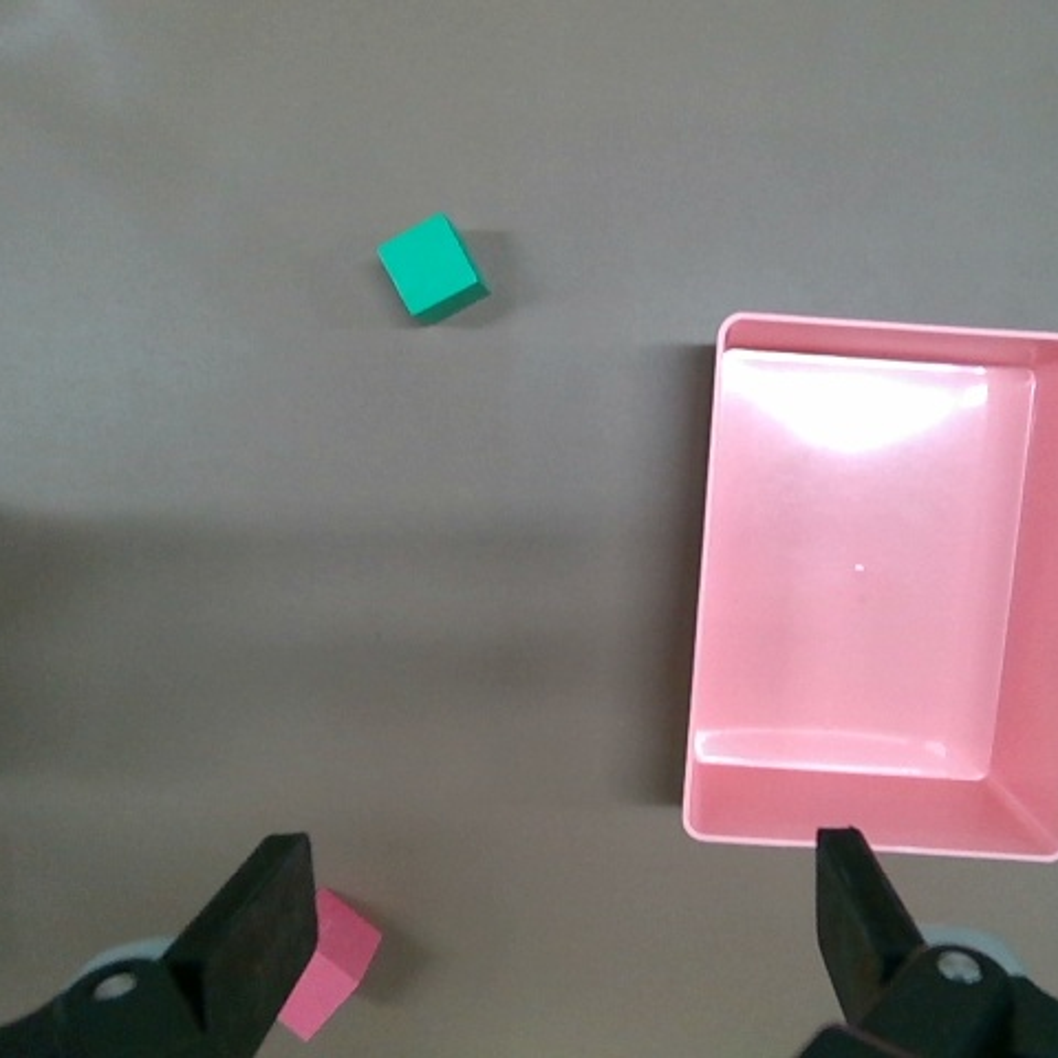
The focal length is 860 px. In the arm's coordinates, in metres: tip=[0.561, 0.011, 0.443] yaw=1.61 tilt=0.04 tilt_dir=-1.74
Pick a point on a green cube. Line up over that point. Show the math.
Green cube: pixel (437, 281)
Where the gripper would land: (627, 549)
Gap right in the picture ~ -0.116 m
Gap up in the picture ~ 0.180 m
Picture right, in the arm's axes = (cos(yaw), sin(yaw)) = (cos(1.61), sin(1.61)) = (-0.039, 0.999)
Picture up, in the arm's axes = (-sin(yaw), cos(yaw)) = (-0.999, -0.039)
Move = gap right * picture right + gap up * picture up = -0.116 * (-0.039, 0.999) + 0.180 * (-0.999, -0.039) = (-0.175, -0.123) m
New position = tip + move = (0.561, 0.011) + (-0.175, -0.123) = (0.386, -0.112) m
Distance to move = sqrt((-0.175)**2 + (-0.123)**2) = 0.214 m
Lined up before the move (within 0.02 m)? 0.214 >= 0.02, so no
